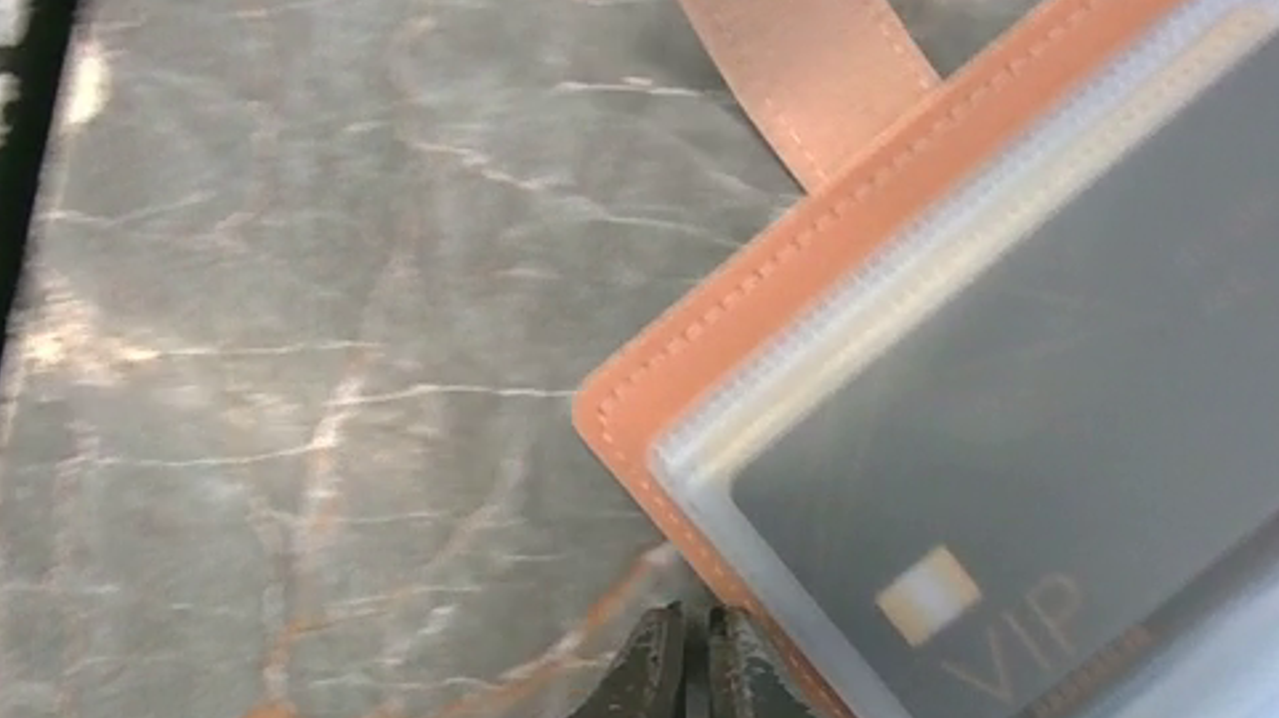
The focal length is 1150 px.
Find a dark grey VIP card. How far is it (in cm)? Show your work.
Location: (1219, 344)
Endpoints: (1005, 255), (1260, 568)
Span in the image = sqrt((1260 - 1005)**2 + (568 - 255)**2) = 404 px
Actual span ~ 5.2 cm
Distance from the camera = focal length * actual span / span in the image = 1150 * 5.2 / 404 = 14.8 cm
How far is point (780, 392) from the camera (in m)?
0.14
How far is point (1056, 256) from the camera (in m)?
0.14
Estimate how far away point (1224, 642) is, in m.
0.15
